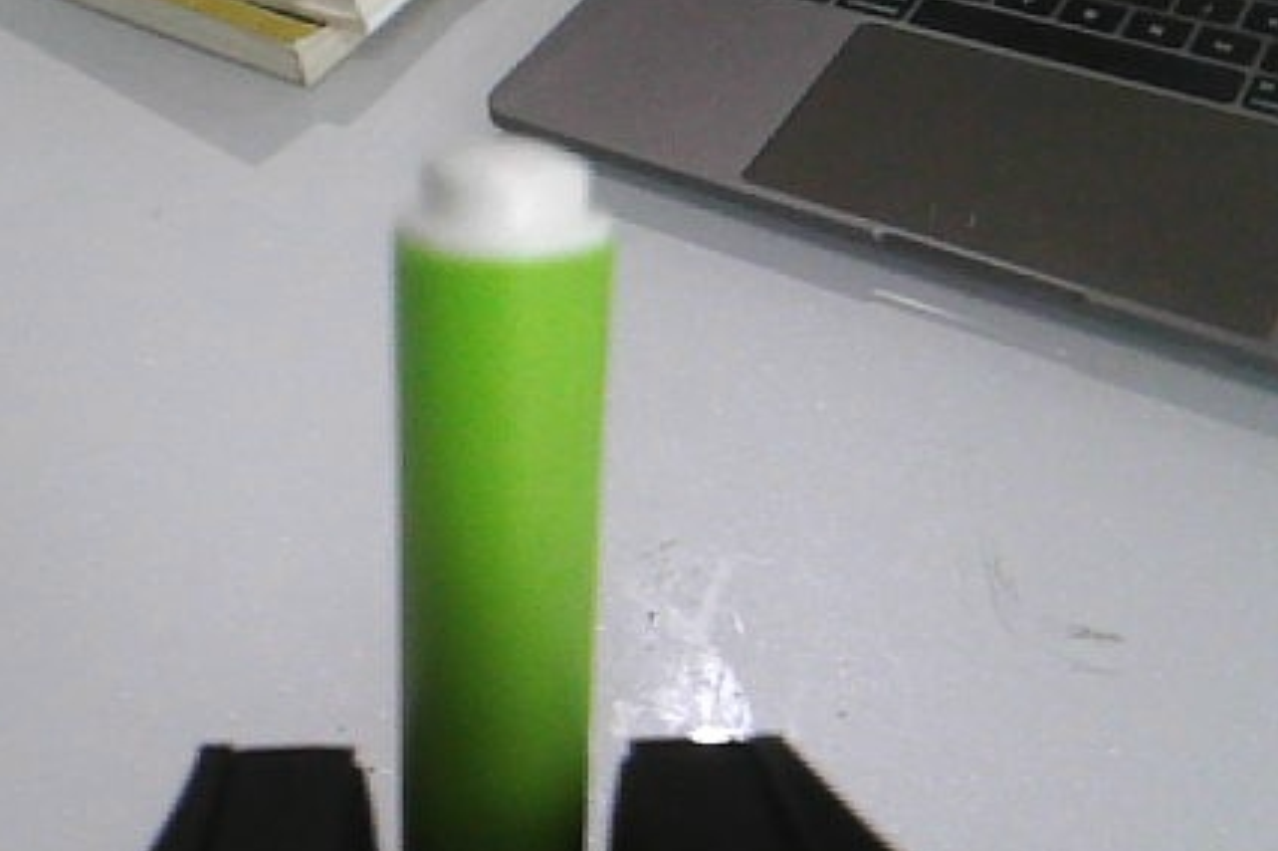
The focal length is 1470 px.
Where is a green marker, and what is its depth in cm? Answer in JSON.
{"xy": [506, 252], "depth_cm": 9.0}
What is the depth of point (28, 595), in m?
0.343
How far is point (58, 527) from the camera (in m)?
0.356
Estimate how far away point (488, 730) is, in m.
0.103
